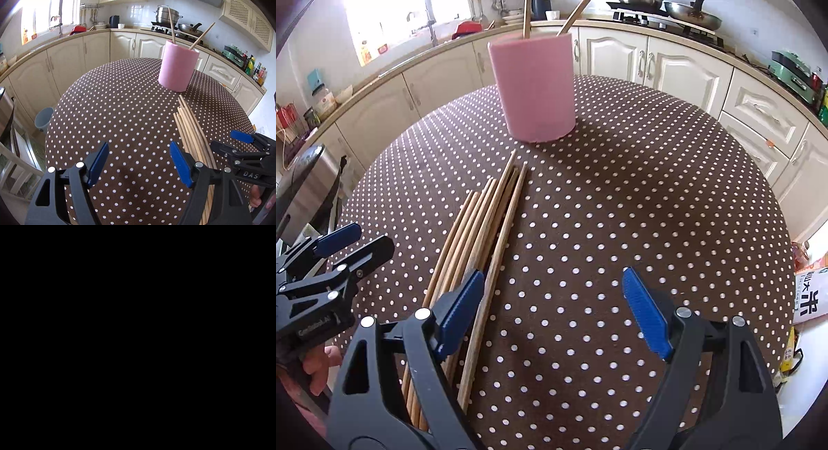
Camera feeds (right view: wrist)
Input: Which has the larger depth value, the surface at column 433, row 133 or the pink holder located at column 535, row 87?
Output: The surface at column 433, row 133.
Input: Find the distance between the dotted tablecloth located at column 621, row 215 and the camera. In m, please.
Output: Approx. 0.154 m.
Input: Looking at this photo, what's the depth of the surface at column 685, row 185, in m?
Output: Approx. 0.166 m.
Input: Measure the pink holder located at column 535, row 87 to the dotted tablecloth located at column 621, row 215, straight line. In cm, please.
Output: Approx. 13.3 cm.
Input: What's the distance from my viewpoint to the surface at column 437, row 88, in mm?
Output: Approx. 886 mm.
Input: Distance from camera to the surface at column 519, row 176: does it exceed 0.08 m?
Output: Yes.
